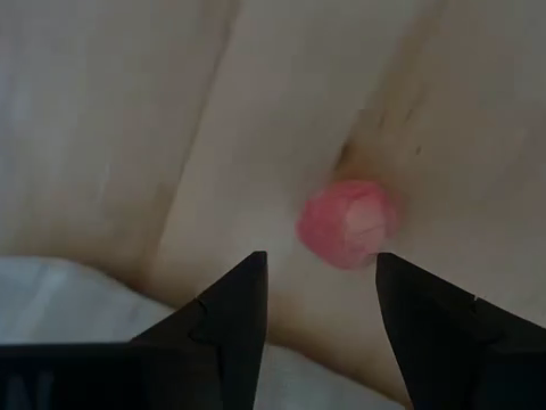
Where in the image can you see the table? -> [72, 125]
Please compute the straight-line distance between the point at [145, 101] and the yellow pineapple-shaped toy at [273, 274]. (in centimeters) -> No yellow pineapple-shaped toy in this image.
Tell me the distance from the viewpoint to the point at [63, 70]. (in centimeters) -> Approximately 13.3 cm.
